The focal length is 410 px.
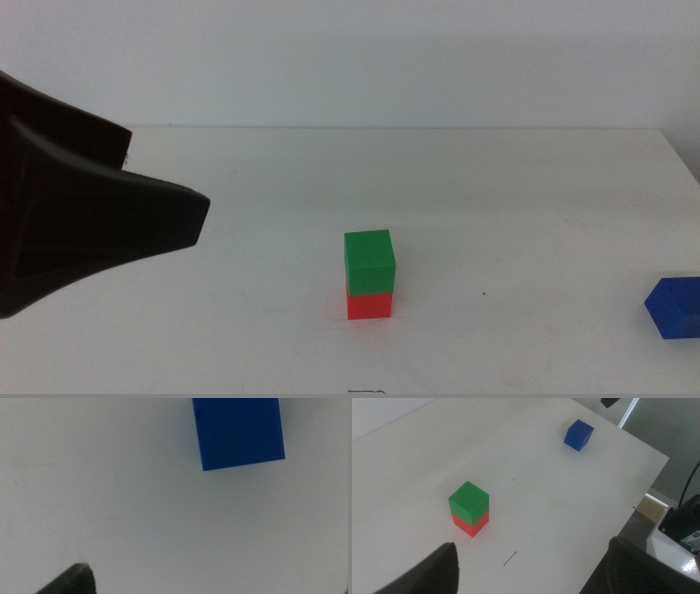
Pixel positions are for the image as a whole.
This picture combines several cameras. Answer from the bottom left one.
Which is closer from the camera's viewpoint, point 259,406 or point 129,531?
point 259,406

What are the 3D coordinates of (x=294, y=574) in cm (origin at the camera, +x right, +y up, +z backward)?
(8.7, -5.7, -29.7)

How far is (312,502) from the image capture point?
28.8cm

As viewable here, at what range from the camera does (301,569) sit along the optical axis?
0.971ft

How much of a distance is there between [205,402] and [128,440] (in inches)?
3.02

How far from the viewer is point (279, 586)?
0.30 meters

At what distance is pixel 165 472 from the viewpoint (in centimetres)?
29.0

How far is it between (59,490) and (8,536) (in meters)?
0.05

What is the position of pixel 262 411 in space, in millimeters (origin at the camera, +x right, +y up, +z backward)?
(50, 48, -230)

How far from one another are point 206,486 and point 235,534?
0.04 m

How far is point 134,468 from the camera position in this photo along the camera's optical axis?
0.29 meters

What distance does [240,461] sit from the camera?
0.770ft

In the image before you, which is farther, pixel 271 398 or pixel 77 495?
pixel 77 495

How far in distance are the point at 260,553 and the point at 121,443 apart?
0.13 m

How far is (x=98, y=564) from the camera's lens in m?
0.30

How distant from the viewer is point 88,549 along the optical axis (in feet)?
0.99
